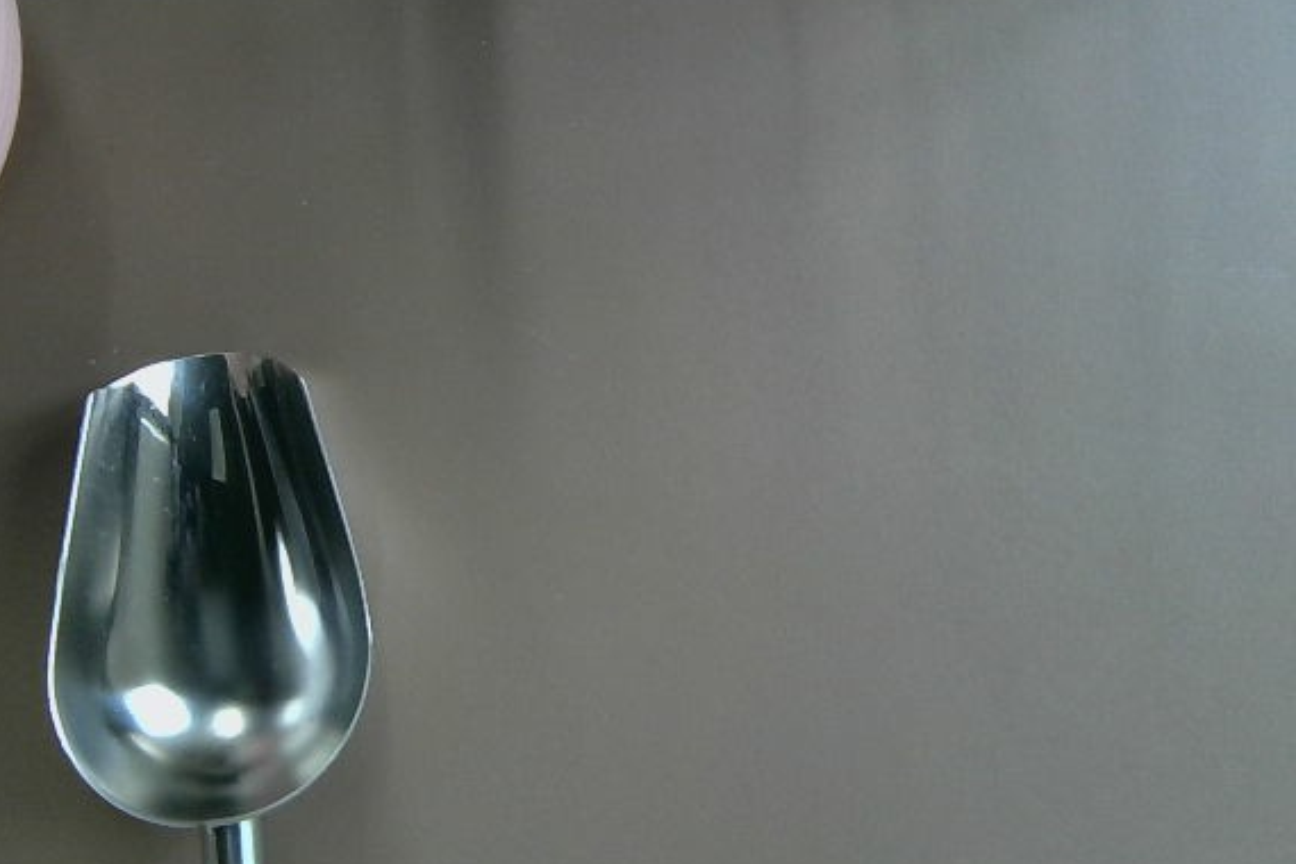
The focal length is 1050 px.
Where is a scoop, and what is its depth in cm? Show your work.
Position in the image: (212, 628)
Edge pixels: (50, 640), (366, 676)
Size in the image = sqrt((366 - 50)^2 + (676 - 640)^2) = 318 px
Real size ≈ 9.6 cm
Distance = focal length * real size / size in the image = 1050 * 9.6 / 318 = 31.7 cm
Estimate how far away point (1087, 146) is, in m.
0.38
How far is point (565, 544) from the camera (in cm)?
36.3
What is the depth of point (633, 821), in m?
0.36
